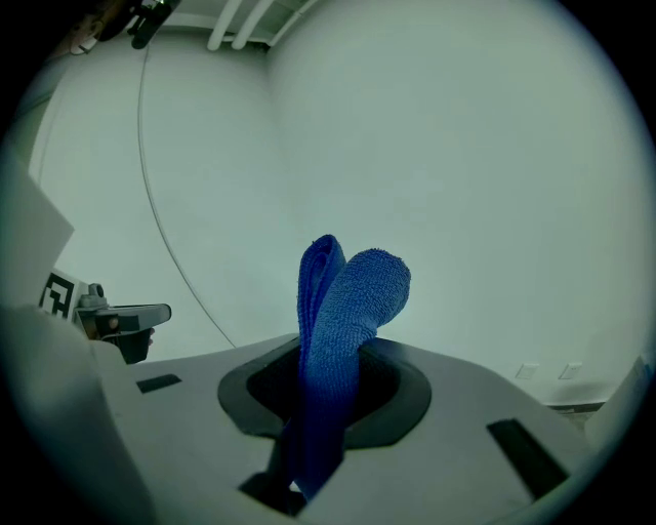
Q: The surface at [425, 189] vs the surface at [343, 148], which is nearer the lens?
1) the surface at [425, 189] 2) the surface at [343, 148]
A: 1) the surface at [425, 189]
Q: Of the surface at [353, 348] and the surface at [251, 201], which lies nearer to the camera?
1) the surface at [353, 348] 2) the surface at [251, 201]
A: 1) the surface at [353, 348]
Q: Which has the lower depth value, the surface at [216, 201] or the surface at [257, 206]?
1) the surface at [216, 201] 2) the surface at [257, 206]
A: 1) the surface at [216, 201]
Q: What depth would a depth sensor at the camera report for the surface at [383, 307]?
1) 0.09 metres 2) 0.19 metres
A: 1) 0.09 metres
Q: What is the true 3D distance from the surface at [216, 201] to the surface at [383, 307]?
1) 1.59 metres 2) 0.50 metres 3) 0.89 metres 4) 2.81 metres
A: 3) 0.89 metres
